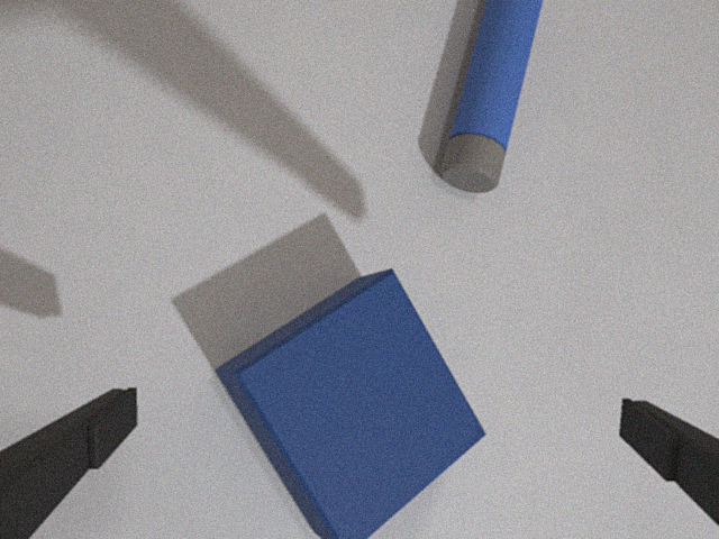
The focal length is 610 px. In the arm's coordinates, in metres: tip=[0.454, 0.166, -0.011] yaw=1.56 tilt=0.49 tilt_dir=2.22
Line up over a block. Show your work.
Block: pixel (353, 407)
Going straight down, the gripper lands at: (333, 401)
Offset right in the picture: about 0.006 m
Offset up in the picture: about -0.002 m
Picture right, in the arm's axes = (cos(yaw), sin(yaw)) = (cos(1.56), sin(1.56)) = (0.011, 1.000)
Picture up, in the arm's axes = (-sin(yaw), cos(yaw)) = (-1.000, 0.011)
Move = offset right * picture right + offset up * picture up = 0.006 * (0.011, 1.000) + (-0.002) * (-1.000, 0.011) = (0.002, 0.006) m
Goal = tip + move = (0.454, 0.166) + (0.002, 0.006) = (0.456, 0.172) m
Length of the move = sqrt(0.002^2 + 0.006^2) = 0.006 m
Lined up before moving (within 0.02 m)? 0.006 < 0.02, so yes
